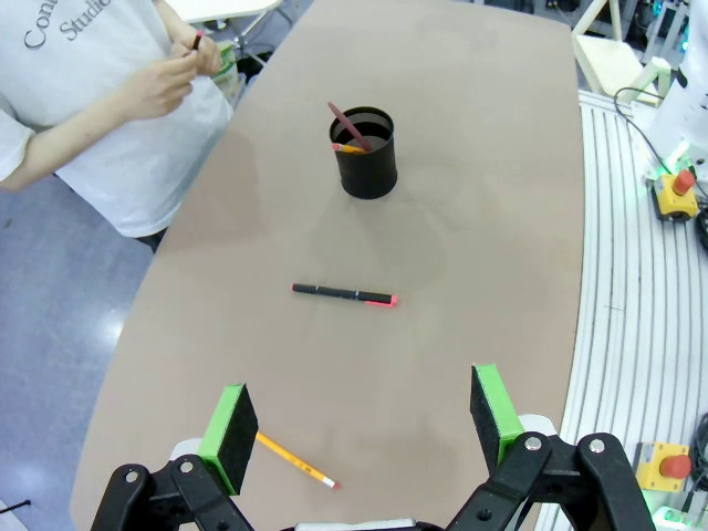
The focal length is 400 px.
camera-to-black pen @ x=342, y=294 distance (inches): 19.6
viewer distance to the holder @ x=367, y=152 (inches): 18.6
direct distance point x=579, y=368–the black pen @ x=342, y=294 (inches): 15.3
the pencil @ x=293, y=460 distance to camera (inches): 16.7
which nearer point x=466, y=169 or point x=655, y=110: point x=466, y=169
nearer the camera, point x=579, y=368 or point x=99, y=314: point x=579, y=368
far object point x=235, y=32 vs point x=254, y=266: point x=235, y=32
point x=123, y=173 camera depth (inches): 23.8
